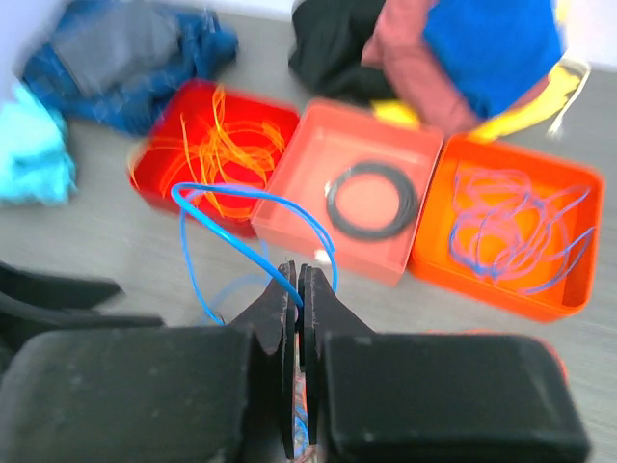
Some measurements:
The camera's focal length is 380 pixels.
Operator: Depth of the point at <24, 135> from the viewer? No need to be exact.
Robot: ~53 centimeters
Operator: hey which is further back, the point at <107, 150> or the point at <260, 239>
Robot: The point at <107, 150>
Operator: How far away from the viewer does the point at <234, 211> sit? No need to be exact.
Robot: ~52 centimeters
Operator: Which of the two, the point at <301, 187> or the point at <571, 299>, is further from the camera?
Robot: The point at <301, 187>
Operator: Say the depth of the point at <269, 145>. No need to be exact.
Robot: ~56 centimeters
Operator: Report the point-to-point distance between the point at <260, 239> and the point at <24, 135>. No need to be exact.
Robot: ~38 centimeters
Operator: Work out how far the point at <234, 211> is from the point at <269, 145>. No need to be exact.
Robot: ~12 centimeters
